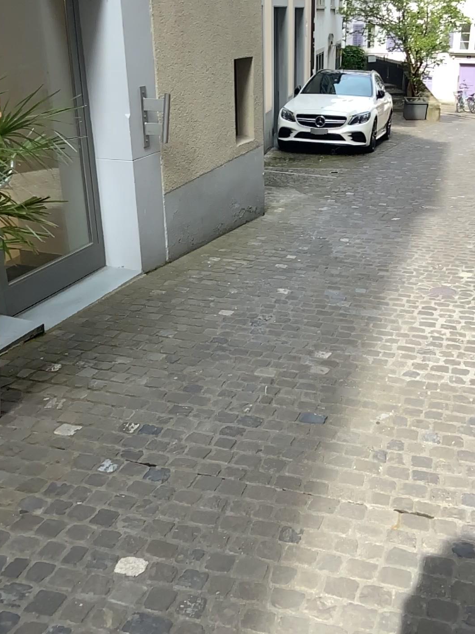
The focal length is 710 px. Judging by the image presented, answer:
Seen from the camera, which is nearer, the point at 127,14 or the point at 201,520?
the point at 201,520

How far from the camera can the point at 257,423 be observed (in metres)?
3.11

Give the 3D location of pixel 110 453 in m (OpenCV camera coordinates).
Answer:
(-0.50, 0.54, 2.88)

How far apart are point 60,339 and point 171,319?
2.16ft

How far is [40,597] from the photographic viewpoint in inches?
83.6

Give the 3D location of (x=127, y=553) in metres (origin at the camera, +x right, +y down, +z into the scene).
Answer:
(-0.35, 0.75, 2.30)

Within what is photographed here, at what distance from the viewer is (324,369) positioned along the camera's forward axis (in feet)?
11.9

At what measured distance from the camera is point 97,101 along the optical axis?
4.60m

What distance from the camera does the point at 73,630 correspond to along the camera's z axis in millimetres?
2006

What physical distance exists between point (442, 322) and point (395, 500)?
1.91 meters

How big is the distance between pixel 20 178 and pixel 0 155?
969 millimetres

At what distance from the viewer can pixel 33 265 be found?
14.6 feet

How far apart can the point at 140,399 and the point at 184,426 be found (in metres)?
0.33

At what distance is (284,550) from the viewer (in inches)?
91.4

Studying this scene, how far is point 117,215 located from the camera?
4.91 metres

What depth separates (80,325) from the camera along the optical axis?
13.8 feet

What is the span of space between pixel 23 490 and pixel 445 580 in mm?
1485

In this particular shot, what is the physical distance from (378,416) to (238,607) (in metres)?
1.32

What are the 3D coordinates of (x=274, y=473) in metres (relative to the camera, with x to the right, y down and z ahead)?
(0.14, 0.60, 2.74)
